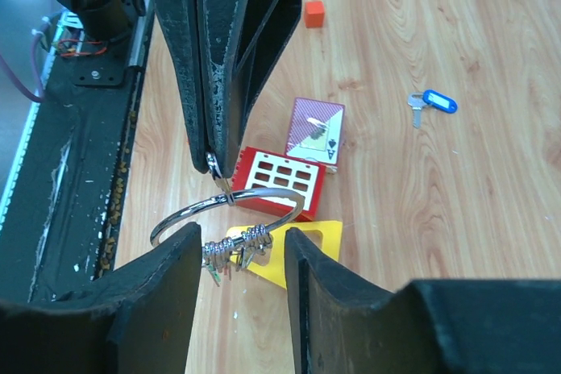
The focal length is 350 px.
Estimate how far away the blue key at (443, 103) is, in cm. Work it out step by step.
Actual size ~ 4.9 cm
Endpoints: (423, 93), (456, 110)
Size in pixels = sqrt((456 - 423)**2 + (110 - 93)**2) = 37 px
Distance from the camera = focal length * actual size / size in pixels = 350 * 4.9 / 37 = 46.4 cm
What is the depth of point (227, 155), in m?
0.12
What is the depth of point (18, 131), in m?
0.45
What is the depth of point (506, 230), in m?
0.40
